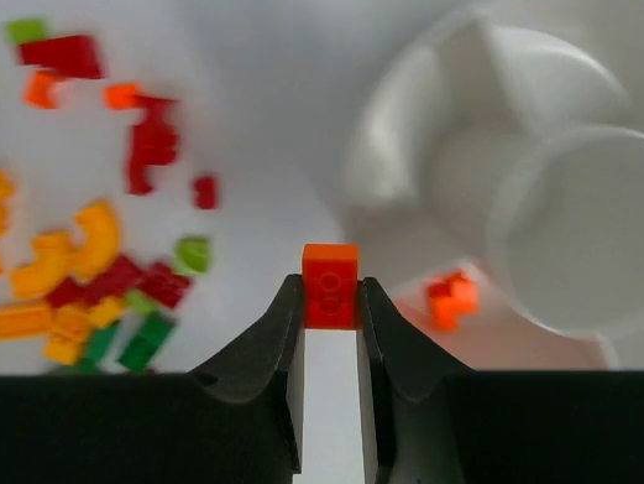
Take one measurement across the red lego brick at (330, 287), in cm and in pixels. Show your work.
True size ≈ 2.4 cm
Edge pixels: (330, 245), (330, 328)
Size in the image = 328 - 245 = 83 px
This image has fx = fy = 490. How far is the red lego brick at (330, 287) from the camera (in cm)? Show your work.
Depth = focal length * true size / size in the image = 490 * 2.4 / 83 = 14.2 cm
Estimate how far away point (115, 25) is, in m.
0.231
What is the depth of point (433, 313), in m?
0.238
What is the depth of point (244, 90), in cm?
23.9
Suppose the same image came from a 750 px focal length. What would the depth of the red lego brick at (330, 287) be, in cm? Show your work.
Depth = focal length * true size / size in the image = 750 * 2.4 / 83 = 21.7 cm
